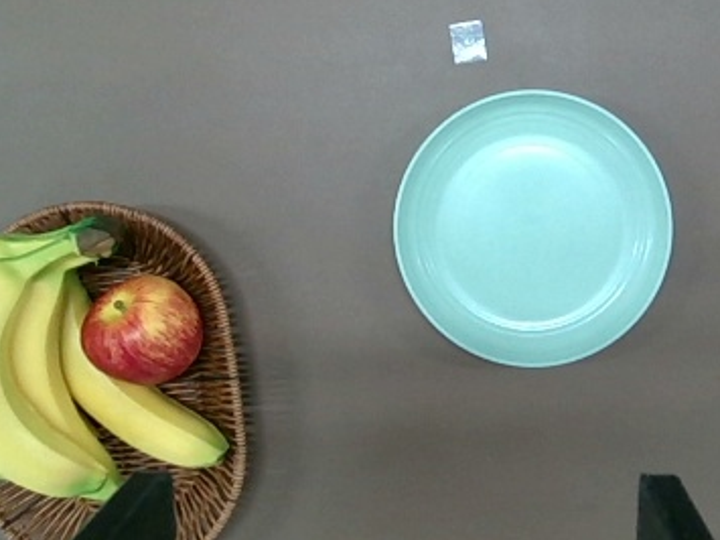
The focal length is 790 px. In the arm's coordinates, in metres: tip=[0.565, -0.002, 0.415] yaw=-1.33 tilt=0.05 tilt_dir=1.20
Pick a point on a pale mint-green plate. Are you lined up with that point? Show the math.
Pale mint-green plate: pixel (530, 210)
Where the gripper would land: (468, 244)
Error right in the image ≈ 0.046 m
Error up in the image ≈ 0.024 m
Image right, in the arm's axes = (cos(yaw), sin(yaw)) = (cos(-1.33), sin(-1.33)) = (0.238, -0.971)
Image up, in the arm's axes = (-sin(yaw), cos(yaw)) = (0.971, 0.238)
Move = error right * image right + error up * image up = 0.046 * (0.238, -0.971) + 0.024 * (0.971, 0.238) = (0.034, -0.039) m
Goal = tip + move = (0.565, -0.002) + (0.034, -0.039) = (0.599, -0.041) m
Distance to move = sqrt(0.034^2 + (-0.039)^2) = 0.052 m
Lined up (within 0.02 m)? 0.052 >= 0.02, so no
